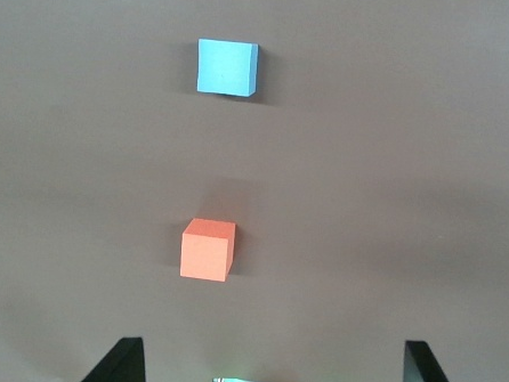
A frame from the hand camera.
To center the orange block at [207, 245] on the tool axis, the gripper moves 11.6cm to the left and 6.0cm down.
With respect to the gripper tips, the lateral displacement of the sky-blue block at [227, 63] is 7.7cm to the left.
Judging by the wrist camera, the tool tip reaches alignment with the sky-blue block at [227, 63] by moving up.
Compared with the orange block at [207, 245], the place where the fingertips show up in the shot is lower.
